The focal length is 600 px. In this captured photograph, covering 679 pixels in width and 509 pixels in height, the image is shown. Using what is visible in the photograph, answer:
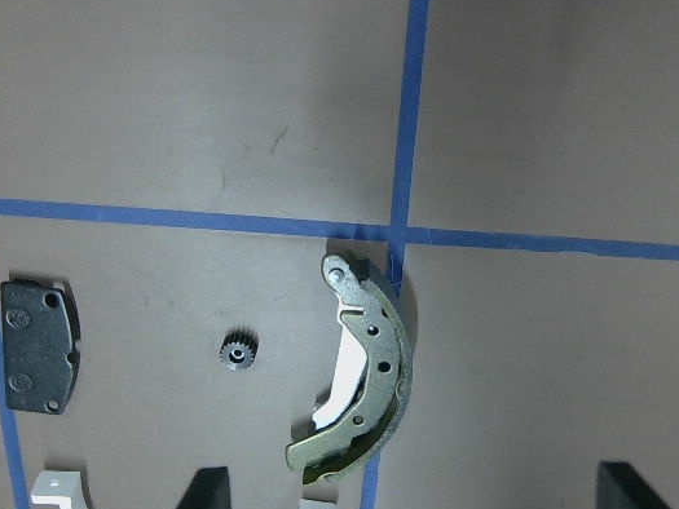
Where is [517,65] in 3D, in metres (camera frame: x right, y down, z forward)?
(0.094, -0.100, 0.314)

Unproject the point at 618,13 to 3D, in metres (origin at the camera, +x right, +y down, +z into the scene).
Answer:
(0.143, -0.124, 0.304)

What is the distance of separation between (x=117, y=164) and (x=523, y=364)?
0.898ft

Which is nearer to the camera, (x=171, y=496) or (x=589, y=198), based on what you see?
(x=589, y=198)

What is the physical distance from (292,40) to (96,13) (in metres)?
0.099

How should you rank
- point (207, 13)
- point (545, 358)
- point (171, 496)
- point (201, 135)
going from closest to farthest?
1. point (207, 13)
2. point (201, 135)
3. point (545, 358)
4. point (171, 496)

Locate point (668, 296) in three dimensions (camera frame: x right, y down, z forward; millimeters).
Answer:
(203, 26, 363)

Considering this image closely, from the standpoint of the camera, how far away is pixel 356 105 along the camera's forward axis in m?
0.323

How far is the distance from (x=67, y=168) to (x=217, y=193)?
8.3 cm

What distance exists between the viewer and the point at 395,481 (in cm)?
41.9

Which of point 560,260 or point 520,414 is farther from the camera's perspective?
point 520,414

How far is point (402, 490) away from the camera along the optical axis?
1.386ft

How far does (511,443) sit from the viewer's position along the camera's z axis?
1.332 feet

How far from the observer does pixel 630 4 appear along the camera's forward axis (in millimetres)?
302

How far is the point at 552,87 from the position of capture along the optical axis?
1.043 feet

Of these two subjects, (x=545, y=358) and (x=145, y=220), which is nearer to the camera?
(x=145, y=220)

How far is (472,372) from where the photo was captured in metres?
0.385

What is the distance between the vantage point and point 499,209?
344 mm

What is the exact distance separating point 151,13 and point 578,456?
38.4 centimetres

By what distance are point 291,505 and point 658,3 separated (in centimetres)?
38.7

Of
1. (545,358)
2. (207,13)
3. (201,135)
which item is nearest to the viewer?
(207,13)

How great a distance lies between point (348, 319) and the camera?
35.4 centimetres

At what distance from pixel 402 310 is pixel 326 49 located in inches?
6.11
